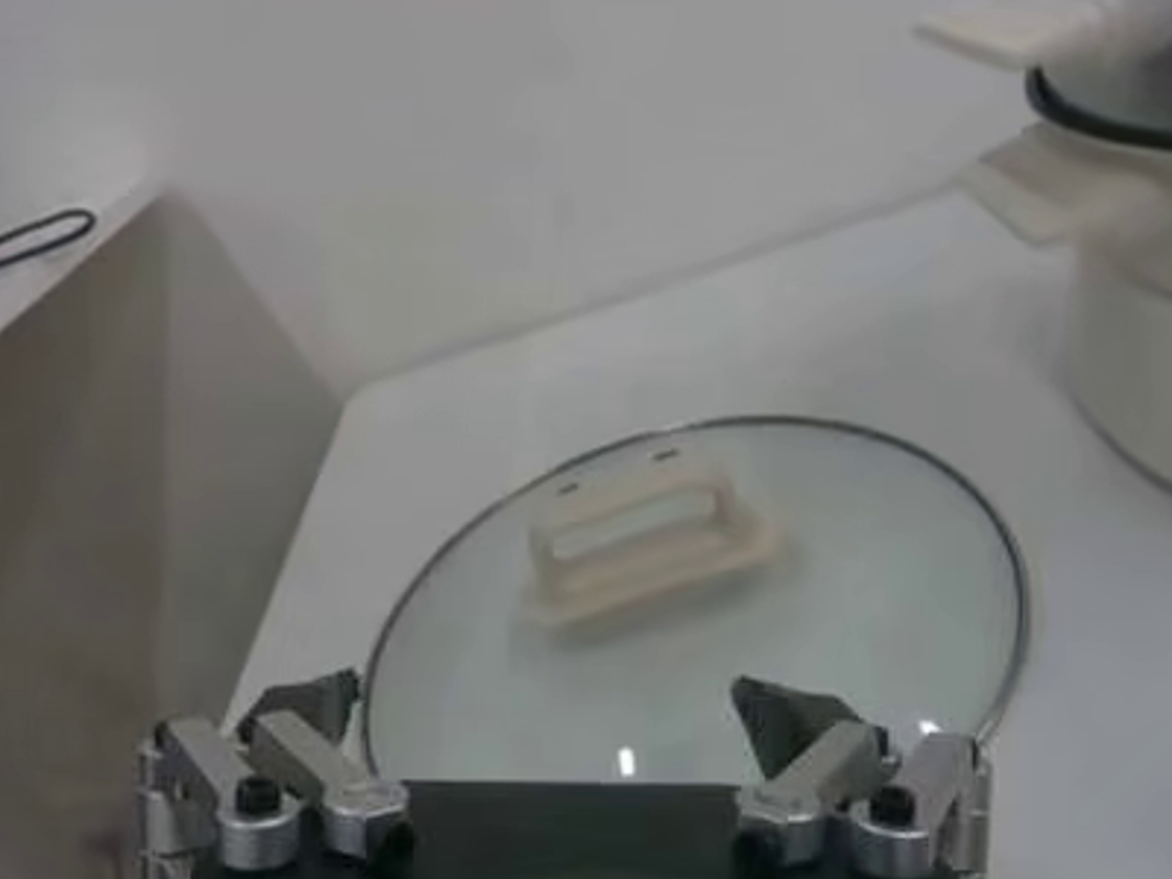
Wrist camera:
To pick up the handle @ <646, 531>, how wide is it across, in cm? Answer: 5.2 centimeters
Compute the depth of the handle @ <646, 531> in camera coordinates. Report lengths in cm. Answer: 39.9 centimeters
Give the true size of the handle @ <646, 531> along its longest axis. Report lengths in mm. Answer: 88 millimeters
